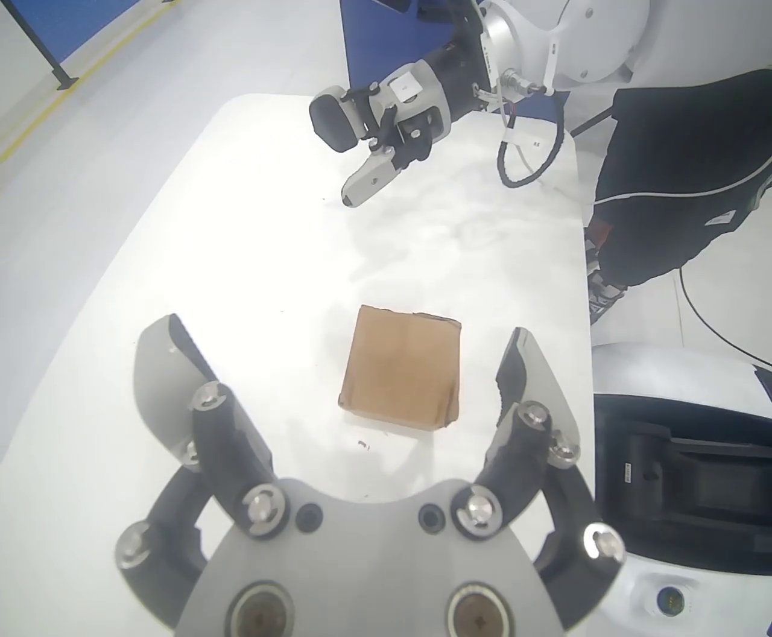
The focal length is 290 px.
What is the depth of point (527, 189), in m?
0.381
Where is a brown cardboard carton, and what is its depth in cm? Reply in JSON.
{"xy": [401, 368], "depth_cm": 21.0}
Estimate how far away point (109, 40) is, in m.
2.088
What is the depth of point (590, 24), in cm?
18.1
